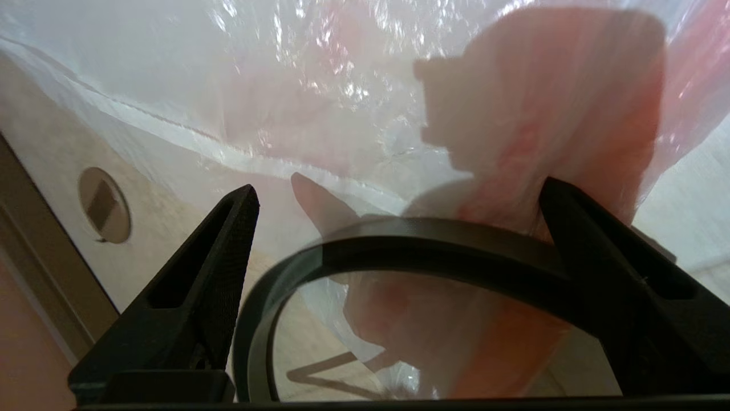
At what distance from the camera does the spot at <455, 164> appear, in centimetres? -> About 13.1 cm
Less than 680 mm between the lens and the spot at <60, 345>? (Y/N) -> Y
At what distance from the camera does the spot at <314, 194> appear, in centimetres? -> About 16.0 cm
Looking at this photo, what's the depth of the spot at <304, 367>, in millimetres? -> About 219 mm
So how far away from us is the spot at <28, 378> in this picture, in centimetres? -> About 27.9 cm
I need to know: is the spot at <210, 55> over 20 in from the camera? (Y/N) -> N
